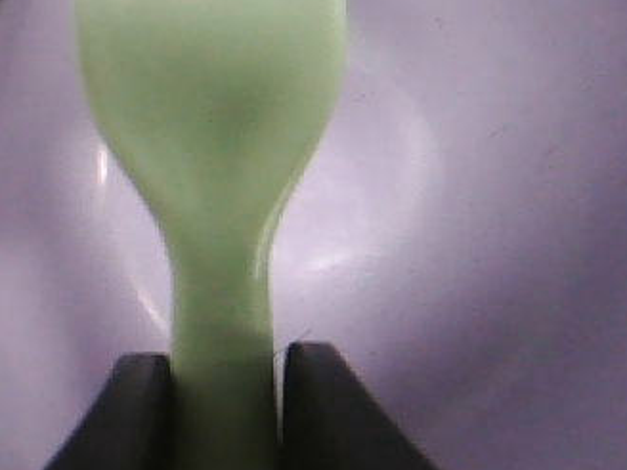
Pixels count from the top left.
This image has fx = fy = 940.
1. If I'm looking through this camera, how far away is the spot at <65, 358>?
I'd say 6.3 in.
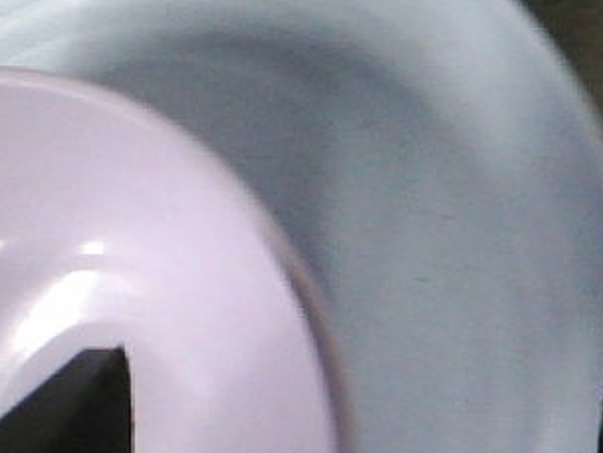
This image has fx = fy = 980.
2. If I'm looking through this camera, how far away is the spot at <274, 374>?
I'd say 6.9 in.
